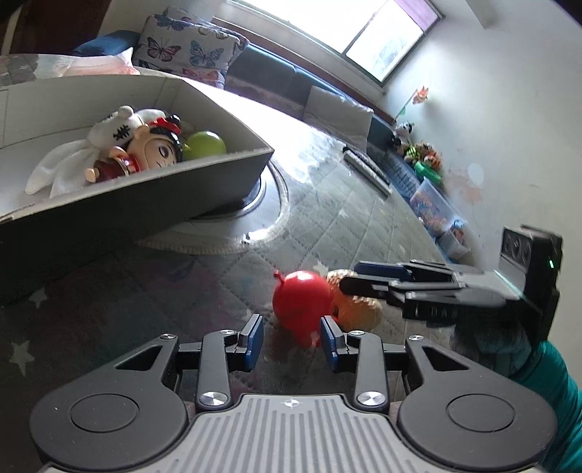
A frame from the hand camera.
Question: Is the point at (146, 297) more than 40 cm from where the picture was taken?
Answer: no

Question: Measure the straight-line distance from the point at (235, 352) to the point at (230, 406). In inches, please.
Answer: around 1.5 in

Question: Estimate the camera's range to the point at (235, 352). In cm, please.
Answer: around 9.8 cm

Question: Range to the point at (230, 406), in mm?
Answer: around 61 mm

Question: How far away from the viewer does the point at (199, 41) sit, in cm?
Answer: around 109.0 cm

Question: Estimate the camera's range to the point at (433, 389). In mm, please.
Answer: around 61 mm

